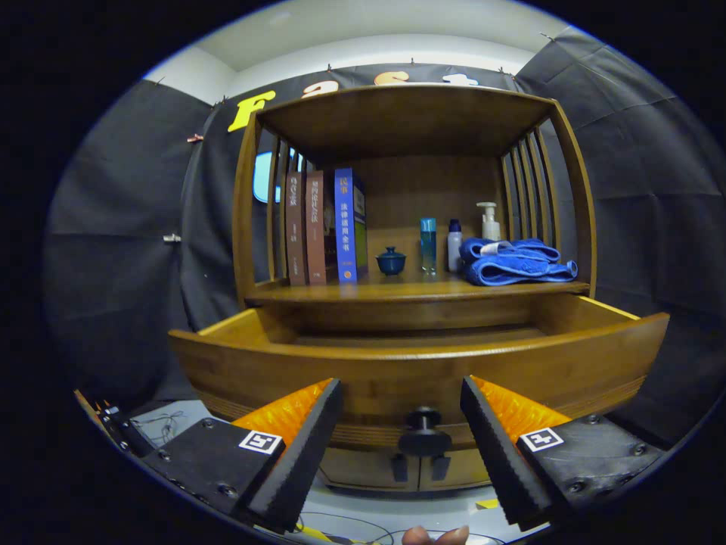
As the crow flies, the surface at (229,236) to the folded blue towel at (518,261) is 46.3 inches.
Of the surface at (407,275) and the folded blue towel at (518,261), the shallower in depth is the folded blue towel at (518,261).
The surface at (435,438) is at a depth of 4.2 inches.
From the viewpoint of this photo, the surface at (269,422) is 3.4 inches away.
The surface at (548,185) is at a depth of 13.7 inches.
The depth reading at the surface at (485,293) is 11.8 inches.
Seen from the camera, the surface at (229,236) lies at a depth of 42.2 inches.
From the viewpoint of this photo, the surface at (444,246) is 24.8 inches away.
